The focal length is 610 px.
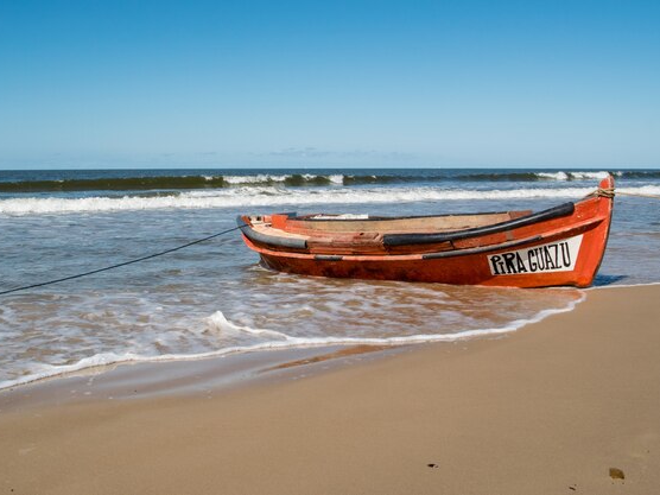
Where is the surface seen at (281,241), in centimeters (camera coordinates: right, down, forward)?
(-67, -8, 846)

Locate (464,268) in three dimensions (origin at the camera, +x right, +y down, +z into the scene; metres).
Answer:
(1.61, 0.26, 7.24)

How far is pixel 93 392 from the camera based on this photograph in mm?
3783

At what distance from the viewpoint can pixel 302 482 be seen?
2.58 metres

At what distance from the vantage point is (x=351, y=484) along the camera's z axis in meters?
2.55

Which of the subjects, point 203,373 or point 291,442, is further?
point 203,373

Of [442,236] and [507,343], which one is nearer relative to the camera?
[507,343]

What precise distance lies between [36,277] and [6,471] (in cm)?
558

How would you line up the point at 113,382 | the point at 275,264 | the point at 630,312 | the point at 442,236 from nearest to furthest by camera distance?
the point at 113,382, the point at 630,312, the point at 442,236, the point at 275,264

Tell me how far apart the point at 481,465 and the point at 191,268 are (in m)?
6.60

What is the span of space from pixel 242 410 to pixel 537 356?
221cm

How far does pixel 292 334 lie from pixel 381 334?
764 millimetres

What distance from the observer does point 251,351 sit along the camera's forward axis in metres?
4.67

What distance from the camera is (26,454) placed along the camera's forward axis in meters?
2.90

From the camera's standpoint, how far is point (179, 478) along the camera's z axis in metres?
2.62

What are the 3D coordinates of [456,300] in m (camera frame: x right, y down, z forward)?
(1.37, 0.58, 6.55)

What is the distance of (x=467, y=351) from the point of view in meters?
4.56

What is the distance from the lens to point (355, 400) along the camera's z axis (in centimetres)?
353

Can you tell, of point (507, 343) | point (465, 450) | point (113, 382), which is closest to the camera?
point (465, 450)

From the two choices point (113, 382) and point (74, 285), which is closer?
point (113, 382)

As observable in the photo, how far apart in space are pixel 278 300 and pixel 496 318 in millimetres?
2334

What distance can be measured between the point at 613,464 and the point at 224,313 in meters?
3.99

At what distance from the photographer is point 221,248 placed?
1104cm
